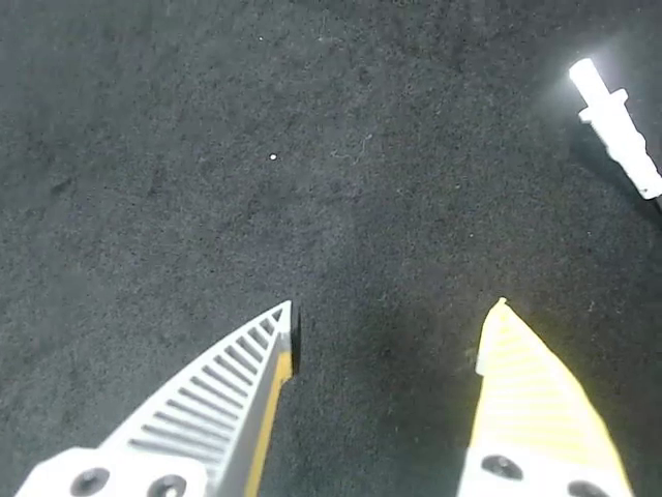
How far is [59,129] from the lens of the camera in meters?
0.19

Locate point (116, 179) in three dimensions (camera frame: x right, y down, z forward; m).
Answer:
(-0.079, -0.024, 0.184)

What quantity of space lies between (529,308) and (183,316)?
0.403 ft

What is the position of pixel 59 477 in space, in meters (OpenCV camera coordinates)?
(-0.039, 0.035, 0.070)

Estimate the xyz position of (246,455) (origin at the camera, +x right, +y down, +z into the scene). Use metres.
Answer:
(-0.014, 0.040, 0.089)

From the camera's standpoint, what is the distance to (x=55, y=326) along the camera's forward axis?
0.573 feet

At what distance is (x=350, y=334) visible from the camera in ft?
0.55

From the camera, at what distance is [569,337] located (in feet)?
0.53

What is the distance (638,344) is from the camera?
16.0 centimetres

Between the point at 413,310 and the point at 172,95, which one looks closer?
the point at 413,310

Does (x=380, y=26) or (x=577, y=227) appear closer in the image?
(x=577, y=227)

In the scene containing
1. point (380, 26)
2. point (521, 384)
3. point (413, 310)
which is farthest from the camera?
point (380, 26)

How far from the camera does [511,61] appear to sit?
0.597 feet

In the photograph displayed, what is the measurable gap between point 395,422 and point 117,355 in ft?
0.33

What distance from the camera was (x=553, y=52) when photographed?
0.18 metres

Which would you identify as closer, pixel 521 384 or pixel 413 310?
pixel 521 384

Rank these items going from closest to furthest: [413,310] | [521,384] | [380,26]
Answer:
1. [521,384]
2. [413,310]
3. [380,26]

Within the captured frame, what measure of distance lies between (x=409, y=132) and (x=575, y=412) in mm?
117

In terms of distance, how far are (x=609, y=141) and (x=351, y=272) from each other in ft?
0.32

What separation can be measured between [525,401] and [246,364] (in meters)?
0.06

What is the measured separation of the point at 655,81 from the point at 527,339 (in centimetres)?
12.7

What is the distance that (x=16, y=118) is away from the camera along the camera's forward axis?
0.19 m

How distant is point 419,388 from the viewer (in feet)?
0.53
